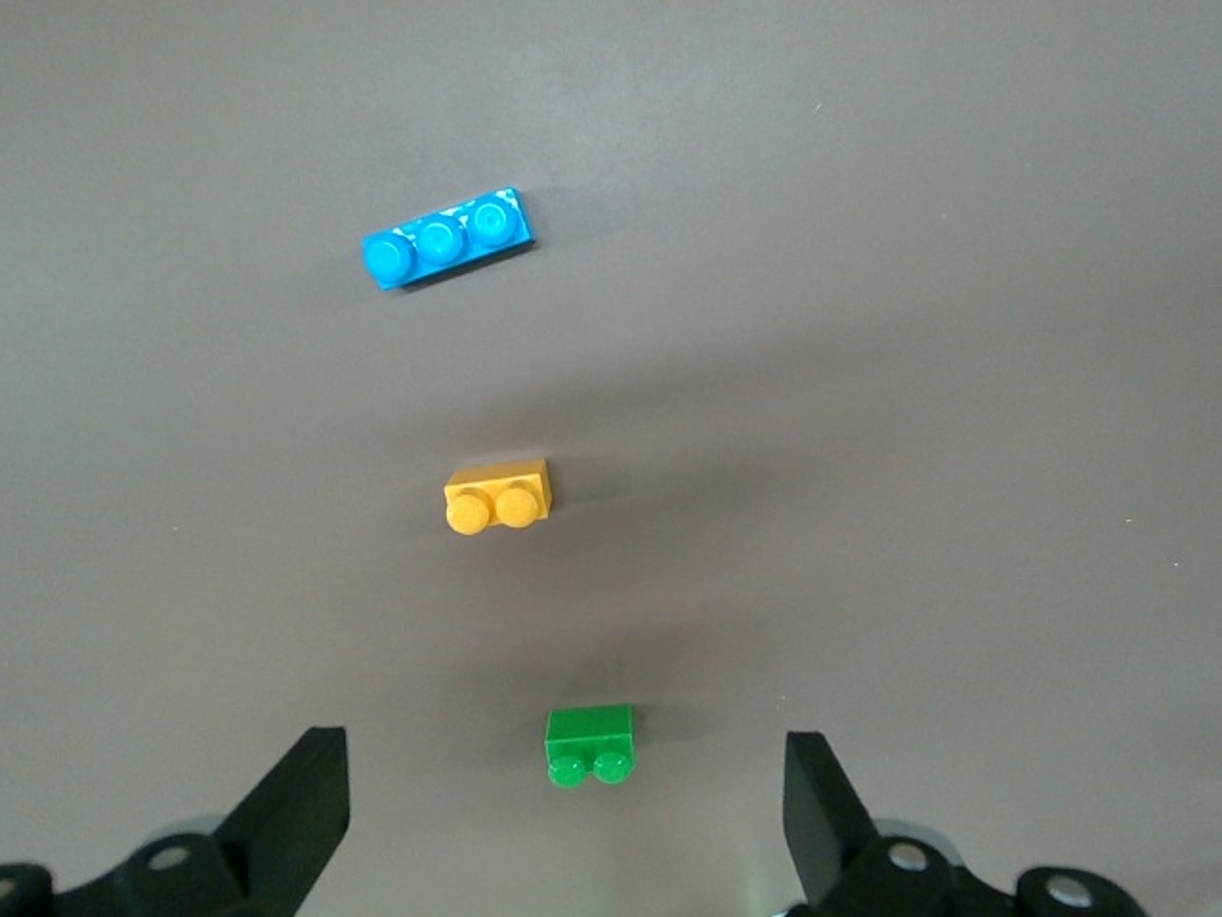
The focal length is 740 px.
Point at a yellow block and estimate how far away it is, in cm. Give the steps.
Position in the image: (493, 495)
Endpoints: (447, 505), (549, 490)
Apparent size = √((549 - 447)² + (505 - 490)²) = 103 px
True size ≈ 6.5 cm
Depth = focal length · true size / apparent size = 740 · 6.5 / 103 = 46.7 cm
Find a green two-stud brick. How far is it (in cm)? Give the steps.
Position in the image: (587, 740)
Endpoints: (547, 750), (632, 743)
Apparent size = √((632 - 547)² + (750 - 743)²) = 85 px
True size ≈ 6.2 cm
Depth = focal length · true size / apparent size = 740 · 6.2 / 85 = 54.0 cm
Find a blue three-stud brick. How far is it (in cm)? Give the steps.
Position in the image: (455, 237)
Endpoints: (368, 265), (525, 213)
Apparent size = √((525 - 368)² + (265 - 213)²) = 165 px
True size ≈ 9.5 cm
Depth = focal length · true size / apparent size = 740 · 9.5 / 165 = 42.6 cm
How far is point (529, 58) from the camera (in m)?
0.431
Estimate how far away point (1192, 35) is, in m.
0.433
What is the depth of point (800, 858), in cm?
14.5
